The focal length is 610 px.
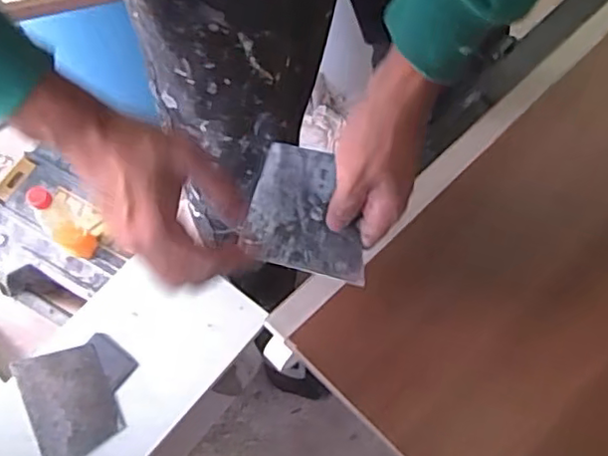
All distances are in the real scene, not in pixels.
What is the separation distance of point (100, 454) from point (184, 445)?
333 mm

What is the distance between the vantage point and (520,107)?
1.993ft

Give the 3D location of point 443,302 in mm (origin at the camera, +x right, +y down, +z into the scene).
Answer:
(130, 69, 554)

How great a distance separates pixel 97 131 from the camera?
42.4cm

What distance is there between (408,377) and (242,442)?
595 millimetres

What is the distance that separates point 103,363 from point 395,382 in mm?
418

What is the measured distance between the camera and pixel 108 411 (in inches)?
29.33

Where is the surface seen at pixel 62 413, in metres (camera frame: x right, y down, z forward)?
(-0.283, 0.223, 0.744)

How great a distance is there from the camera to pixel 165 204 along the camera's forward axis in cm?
42.0

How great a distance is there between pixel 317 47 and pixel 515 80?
207 millimetres

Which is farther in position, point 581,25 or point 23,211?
point 23,211

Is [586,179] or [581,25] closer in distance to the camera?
[586,179]

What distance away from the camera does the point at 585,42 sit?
2.087ft

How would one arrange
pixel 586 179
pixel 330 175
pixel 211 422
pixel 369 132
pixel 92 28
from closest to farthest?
pixel 369 132 < pixel 330 175 < pixel 586 179 < pixel 92 28 < pixel 211 422

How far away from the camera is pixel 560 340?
0.506m

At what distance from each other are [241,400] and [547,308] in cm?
66.5

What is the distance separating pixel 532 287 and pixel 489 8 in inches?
10.88

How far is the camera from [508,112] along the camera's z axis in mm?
604

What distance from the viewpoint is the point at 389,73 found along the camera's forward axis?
16.15 inches

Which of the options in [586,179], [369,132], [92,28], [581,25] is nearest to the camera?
[369,132]

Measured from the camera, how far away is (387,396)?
492 mm

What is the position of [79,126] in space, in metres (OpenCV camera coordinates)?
(-0.141, -0.062, 0.421)

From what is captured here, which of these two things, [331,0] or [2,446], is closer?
[331,0]
